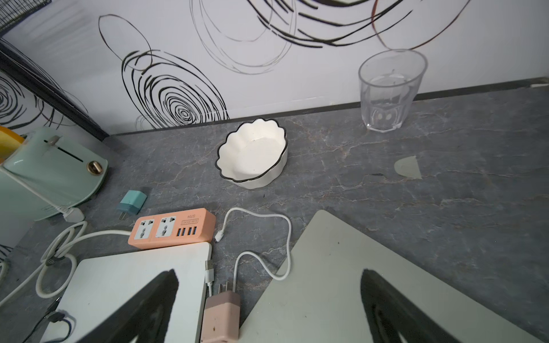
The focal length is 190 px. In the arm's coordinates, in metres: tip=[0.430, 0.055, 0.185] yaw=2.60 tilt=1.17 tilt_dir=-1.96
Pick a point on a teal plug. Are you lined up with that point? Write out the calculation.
Teal plug: pixel (132, 201)
Going straight down, the gripper lands at: (318, 312)
Error right in the image ≈ -0.364 m
Error up in the image ≈ 0.188 m
Image right, in the arm's axes = (cos(yaw), sin(yaw)) = (cos(2.60), sin(2.60)) = (-0.857, 0.516)
Image up, in the arm's axes = (-sin(yaw), cos(yaw)) = (-0.516, -0.857)
Move = error right × image right + error up × image up = -0.364 × (-0.857, 0.516) + 0.188 × (-0.516, -0.857) = (0.215, -0.349) m
Target = tip + move = (0.430, 0.055) + (0.215, -0.349) = (0.645, -0.294) m
Length of the move = √(0.215² + (-0.349)²) = 0.410 m
Lined up (within 0.02 m)? 0.410 ≥ 0.02, so no
